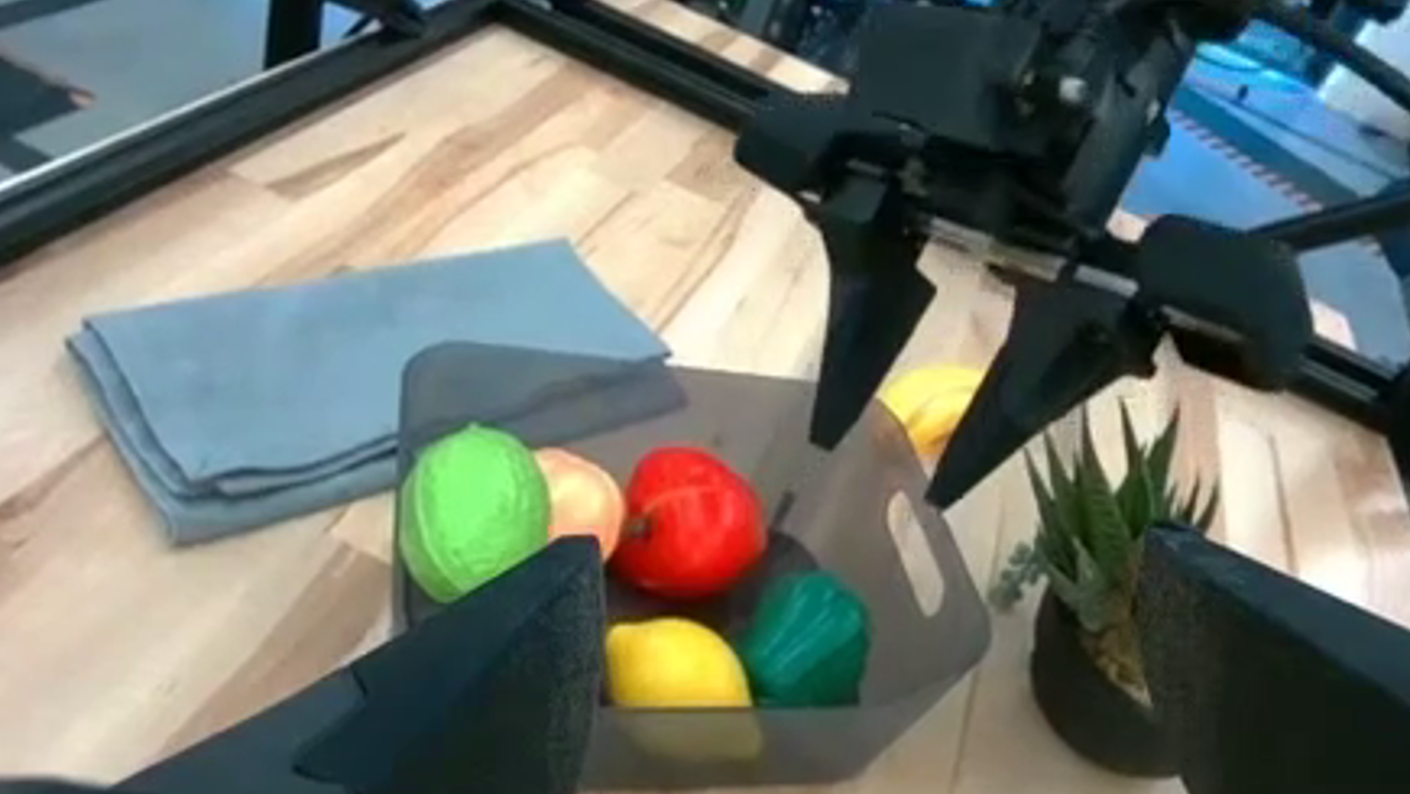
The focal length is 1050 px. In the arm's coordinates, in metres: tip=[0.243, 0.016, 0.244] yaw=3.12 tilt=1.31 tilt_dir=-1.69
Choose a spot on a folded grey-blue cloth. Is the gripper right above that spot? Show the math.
Folded grey-blue cloth: pixel (335, 354)
Where the gripper would land: below the image
Error right in the image ~ -0.123 m
Error up in the image ~ 0.296 m
Image right, in the arm's axes = (cos(yaw), sin(yaw)) = (cos(3.12), sin(3.12)) = (-1.000, 0.022)
Image up, in the arm's axes = (-sin(yaw), cos(yaw)) = (-0.022, -1.000)
Move = error right * image right + error up * image up = -0.123 * (-1.000, 0.022) + 0.296 * (-0.022, -1.000) = (0.116, -0.299) m
Target = tip + move = (0.243, 0.016) + (0.116, -0.299) = (0.359, -0.283) m
Distance to move = sqrt(0.116**2 + (-0.299)**2) = 0.321 m
Lined up (within 0.02 m)? 0.321 >= 0.02, so no
